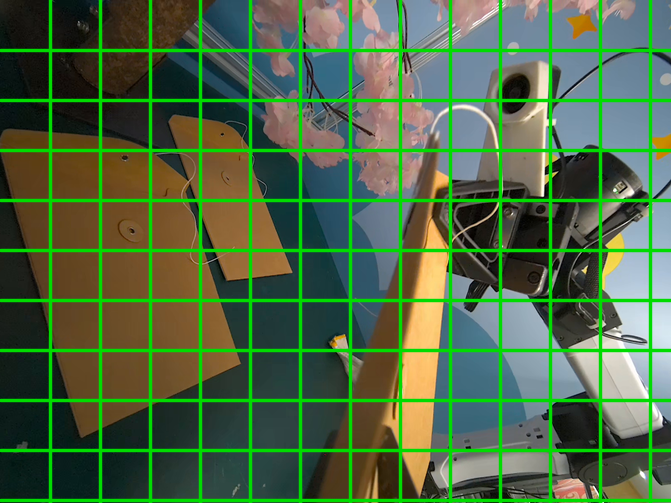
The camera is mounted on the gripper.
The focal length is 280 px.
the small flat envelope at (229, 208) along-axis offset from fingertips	38.1 centimeters
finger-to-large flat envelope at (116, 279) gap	29.6 centimeters
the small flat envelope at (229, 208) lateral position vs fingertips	Left by 20.9 centimeters
